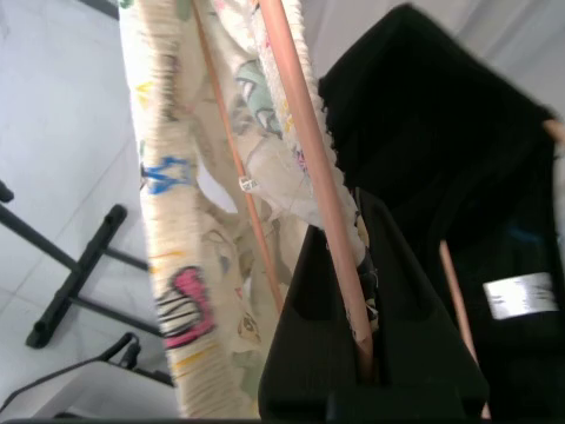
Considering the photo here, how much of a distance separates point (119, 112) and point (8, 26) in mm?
457

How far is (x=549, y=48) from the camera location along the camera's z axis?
831 mm

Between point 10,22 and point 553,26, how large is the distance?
1570 mm

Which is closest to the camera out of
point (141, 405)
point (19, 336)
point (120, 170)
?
point (141, 405)

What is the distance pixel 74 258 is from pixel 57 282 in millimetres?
72

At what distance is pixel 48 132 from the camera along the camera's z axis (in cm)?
120.1

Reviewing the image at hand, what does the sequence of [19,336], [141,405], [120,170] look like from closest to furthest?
[141,405] → [19,336] → [120,170]

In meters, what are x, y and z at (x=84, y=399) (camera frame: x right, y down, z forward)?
(-0.375, 0.357, 0.753)

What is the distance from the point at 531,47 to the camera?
83.9 cm

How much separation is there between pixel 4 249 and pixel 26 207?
0.122 meters

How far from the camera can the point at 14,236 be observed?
1086 millimetres

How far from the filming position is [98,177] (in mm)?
1179

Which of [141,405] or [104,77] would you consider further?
[104,77]

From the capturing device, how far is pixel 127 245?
3.685 feet

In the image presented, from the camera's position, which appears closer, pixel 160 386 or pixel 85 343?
pixel 160 386

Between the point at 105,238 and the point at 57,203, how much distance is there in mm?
181

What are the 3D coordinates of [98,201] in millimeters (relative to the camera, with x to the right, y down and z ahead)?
(-532, -29, 1155)

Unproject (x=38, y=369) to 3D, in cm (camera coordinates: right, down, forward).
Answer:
(-60.1, 38.9, 98.8)

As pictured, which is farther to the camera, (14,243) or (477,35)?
(14,243)

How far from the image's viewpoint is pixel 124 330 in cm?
104.5

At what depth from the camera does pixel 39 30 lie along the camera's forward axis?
1.311 m

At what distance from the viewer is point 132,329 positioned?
104.8cm

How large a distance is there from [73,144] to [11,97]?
0.793ft
